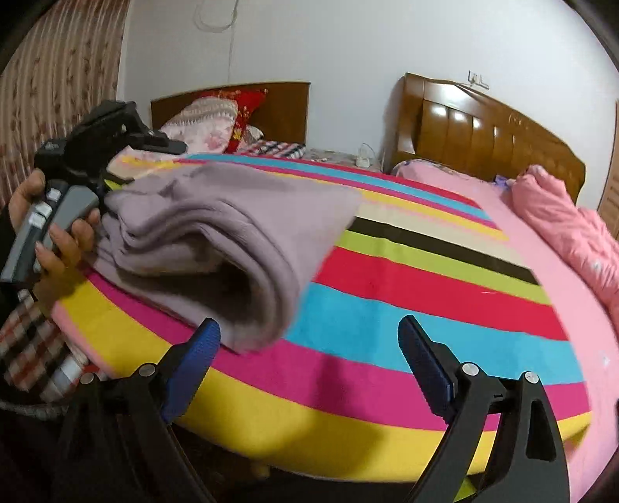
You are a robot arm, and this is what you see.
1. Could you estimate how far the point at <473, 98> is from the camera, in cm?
105.3cm
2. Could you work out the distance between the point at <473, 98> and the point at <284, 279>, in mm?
1738mm
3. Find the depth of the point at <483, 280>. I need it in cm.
26.2cm
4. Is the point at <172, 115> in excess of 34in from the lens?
yes
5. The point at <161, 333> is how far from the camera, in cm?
17.0cm
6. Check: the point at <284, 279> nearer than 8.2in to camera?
yes
